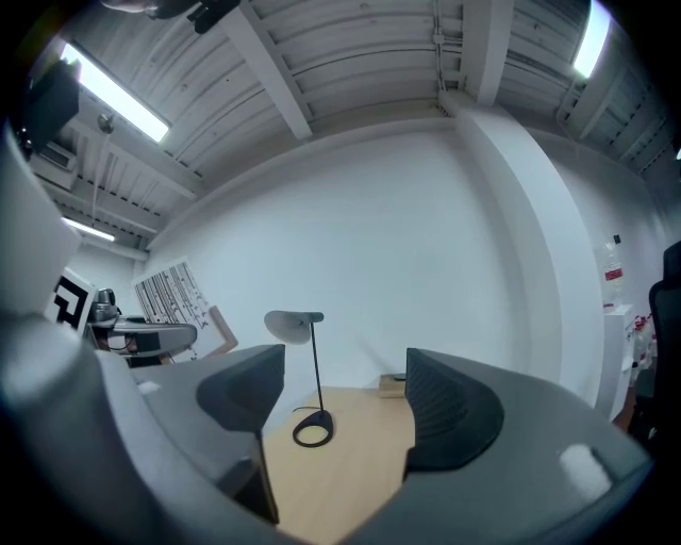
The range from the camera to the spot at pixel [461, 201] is 841 mm.
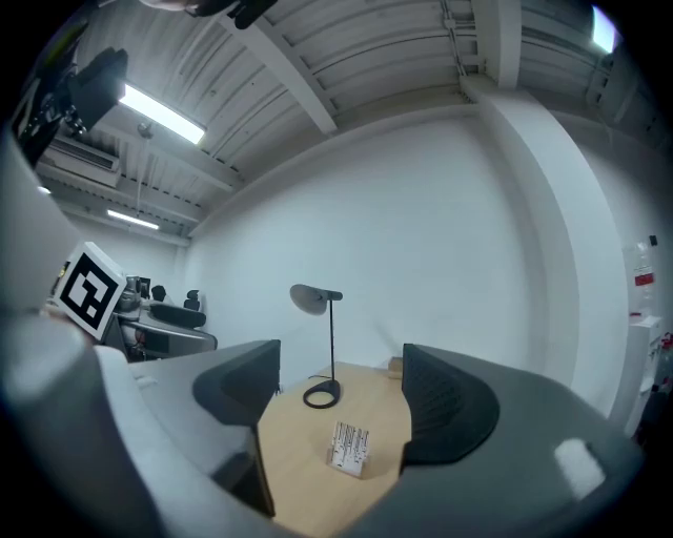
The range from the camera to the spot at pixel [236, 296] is 1675 mm.
